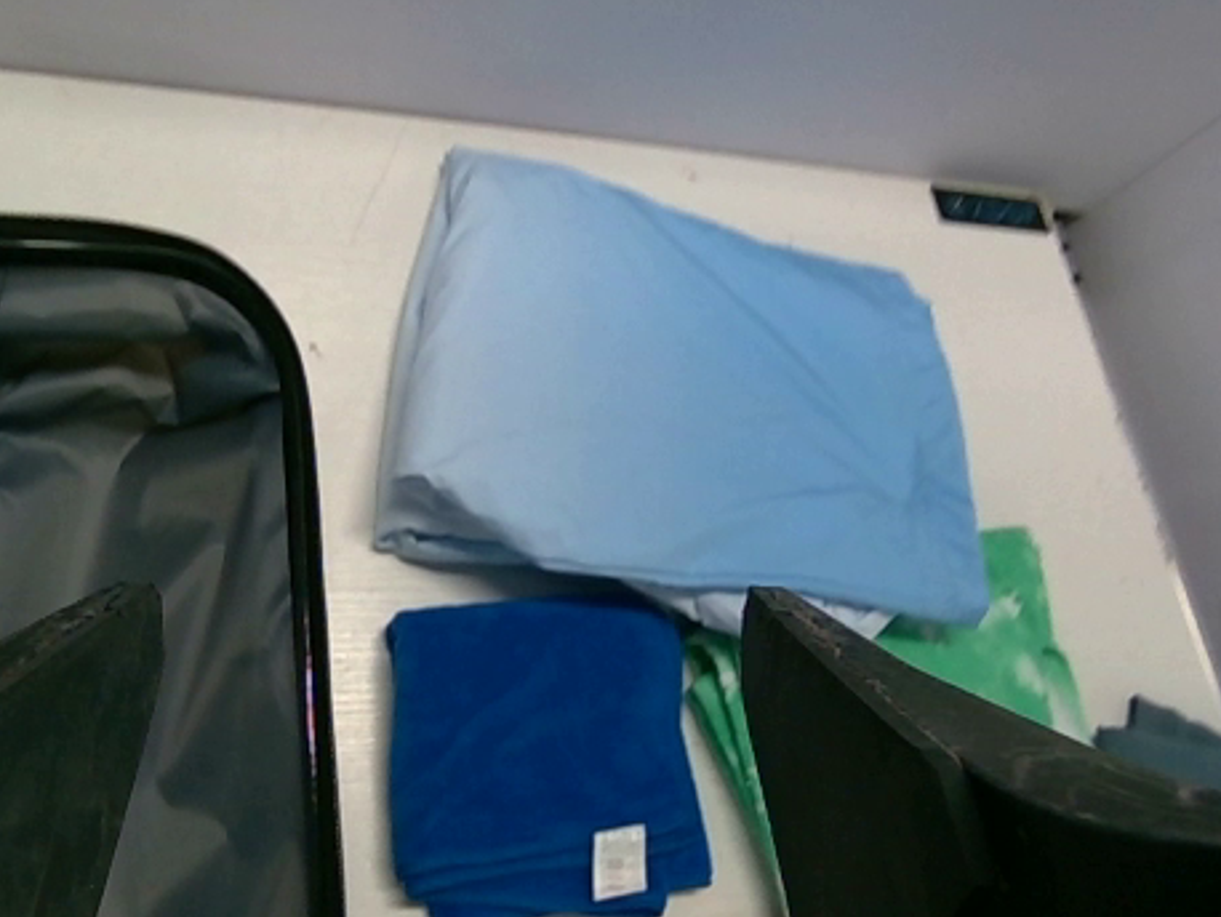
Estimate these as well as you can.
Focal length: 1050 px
### Which side edge of the image is the grey garment located at <1158, 739> not close to, left or right?
left

### Which way, left or right, is the wrong direction to pan the camera to centre the grey garment located at <1158, 739>?
left

